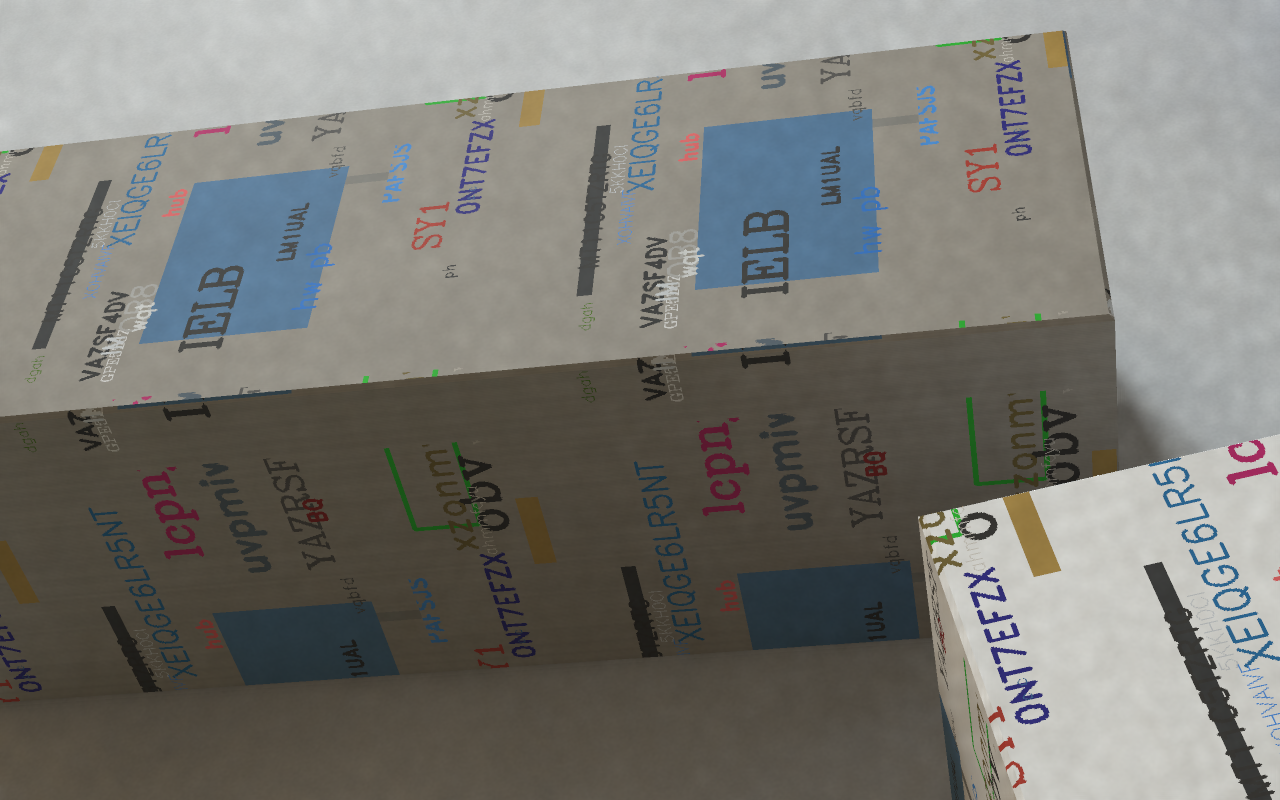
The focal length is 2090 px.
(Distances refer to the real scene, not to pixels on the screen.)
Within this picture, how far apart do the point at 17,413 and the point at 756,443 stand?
12.2 cm

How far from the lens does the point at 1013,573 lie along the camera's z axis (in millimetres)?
273

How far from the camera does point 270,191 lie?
0.379m

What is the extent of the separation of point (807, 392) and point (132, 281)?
0.122m

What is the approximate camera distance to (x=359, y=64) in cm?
54.1

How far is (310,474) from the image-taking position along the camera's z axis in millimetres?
349

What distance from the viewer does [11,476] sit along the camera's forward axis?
35.3 centimetres

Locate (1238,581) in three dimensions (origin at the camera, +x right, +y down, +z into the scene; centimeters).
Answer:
(7.6, 2.3, 26.5)

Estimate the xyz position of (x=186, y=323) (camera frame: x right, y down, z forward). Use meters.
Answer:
(-0.077, -0.013, 0.354)

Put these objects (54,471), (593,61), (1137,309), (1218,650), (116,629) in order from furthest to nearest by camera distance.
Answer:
(593,61), (1137,309), (116,629), (54,471), (1218,650)

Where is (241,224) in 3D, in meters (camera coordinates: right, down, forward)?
(-0.071, -0.031, 0.373)

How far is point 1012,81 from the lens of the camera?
36.4 centimetres

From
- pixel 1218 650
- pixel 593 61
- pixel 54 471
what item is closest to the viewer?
pixel 1218 650

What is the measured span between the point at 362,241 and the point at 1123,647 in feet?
0.524

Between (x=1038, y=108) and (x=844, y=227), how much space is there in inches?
1.70

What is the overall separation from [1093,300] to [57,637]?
0.195 m

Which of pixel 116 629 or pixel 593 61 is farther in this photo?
pixel 593 61

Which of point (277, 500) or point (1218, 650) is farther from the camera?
point (277, 500)

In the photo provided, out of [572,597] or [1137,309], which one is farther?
[1137,309]

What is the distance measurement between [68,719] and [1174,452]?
0.698 feet

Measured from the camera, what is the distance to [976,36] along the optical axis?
50.2 centimetres

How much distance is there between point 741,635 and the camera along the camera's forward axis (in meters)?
0.371

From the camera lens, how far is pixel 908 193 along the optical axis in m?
0.346
